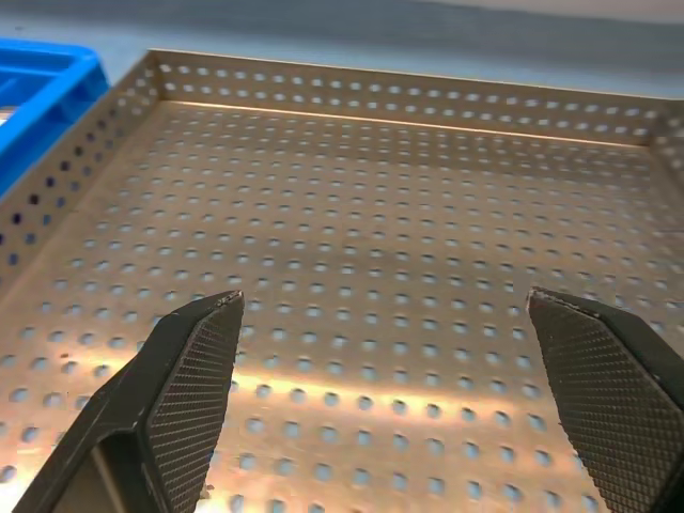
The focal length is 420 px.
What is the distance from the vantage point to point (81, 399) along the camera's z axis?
196 mm

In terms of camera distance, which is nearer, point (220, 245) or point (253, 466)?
point (253, 466)

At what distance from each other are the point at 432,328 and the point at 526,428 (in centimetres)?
6.4

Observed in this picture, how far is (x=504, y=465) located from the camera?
0.599 ft

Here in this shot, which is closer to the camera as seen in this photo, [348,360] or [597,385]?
[597,385]

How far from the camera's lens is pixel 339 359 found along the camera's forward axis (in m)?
0.22

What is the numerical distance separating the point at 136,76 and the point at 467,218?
27.6 cm

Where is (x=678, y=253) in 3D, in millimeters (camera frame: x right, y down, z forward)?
(223, -1, 271)

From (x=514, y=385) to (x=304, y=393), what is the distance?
4.09 inches

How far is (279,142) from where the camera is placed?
0.34 metres

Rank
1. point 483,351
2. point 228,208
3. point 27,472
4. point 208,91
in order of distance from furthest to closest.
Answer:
point 208,91, point 228,208, point 483,351, point 27,472

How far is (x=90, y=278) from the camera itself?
0.24 metres

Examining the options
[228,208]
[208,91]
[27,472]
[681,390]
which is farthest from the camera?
[208,91]

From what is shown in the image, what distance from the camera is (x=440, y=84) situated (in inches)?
13.54

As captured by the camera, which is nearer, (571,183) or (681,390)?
(681,390)

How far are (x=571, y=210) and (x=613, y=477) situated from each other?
26.5 centimetres

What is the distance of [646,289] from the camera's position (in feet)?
0.82

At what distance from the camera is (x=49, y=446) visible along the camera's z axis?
0.599 ft

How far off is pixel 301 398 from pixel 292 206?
13.5 cm

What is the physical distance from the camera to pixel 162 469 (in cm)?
6.1

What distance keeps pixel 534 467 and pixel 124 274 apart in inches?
9.26

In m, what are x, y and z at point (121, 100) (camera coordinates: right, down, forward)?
(-0.160, -0.116, 0.316)

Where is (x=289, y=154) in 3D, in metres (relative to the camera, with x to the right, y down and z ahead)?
(-0.036, -0.079, 0.330)
